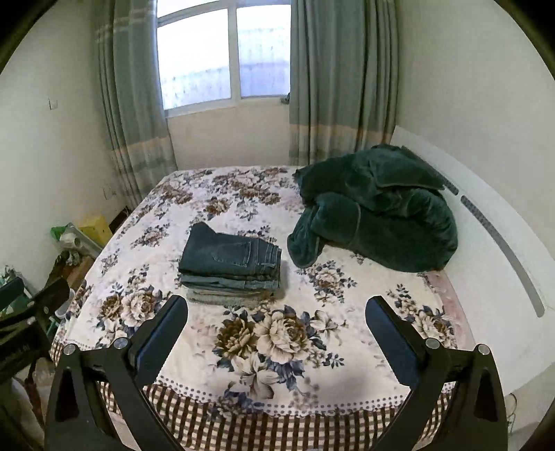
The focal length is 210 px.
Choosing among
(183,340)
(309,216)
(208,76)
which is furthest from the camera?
(208,76)

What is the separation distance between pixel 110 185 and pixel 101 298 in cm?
176.0

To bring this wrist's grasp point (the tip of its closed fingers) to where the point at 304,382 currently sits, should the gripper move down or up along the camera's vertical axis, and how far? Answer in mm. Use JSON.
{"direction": "down", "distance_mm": 394}

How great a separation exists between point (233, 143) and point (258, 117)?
1.152 ft

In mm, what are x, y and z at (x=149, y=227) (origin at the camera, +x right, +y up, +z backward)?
(-734, 21, -1080)

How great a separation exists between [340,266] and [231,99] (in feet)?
5.906

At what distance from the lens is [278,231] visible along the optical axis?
3.369 feet

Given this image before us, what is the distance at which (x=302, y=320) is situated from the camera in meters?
0.649

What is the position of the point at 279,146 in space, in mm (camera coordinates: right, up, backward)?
(48, 797, -1875)

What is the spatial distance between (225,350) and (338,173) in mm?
827

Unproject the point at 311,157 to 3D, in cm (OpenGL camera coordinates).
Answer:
(32.2, 64.3, -173.6)

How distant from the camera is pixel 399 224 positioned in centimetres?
80.9

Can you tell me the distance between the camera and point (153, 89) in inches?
57.36

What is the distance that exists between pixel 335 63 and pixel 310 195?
1.200 meters

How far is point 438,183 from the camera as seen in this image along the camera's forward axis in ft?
2.615

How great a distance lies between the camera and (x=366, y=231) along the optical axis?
2.692 feet

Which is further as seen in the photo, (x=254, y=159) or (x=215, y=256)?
(x=254, y=159)

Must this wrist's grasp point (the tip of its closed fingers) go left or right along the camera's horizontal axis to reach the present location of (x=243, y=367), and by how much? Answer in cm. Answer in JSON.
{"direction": "left", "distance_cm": 9.4}

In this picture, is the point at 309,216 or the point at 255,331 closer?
the point at 255,331

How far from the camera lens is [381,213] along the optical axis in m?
0.827

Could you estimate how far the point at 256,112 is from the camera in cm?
169.3

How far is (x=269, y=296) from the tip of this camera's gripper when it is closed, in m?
0.619

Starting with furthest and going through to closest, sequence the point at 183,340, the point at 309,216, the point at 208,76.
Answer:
the point at 208,76 > the point at 309,216 > the point at 183,340

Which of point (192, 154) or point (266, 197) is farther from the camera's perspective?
point (192, 154)

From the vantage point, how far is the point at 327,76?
1.306 metres

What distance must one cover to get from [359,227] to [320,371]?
573 millimetres

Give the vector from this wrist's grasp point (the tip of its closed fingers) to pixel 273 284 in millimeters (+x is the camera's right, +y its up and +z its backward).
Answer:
(-5, -130, -513)
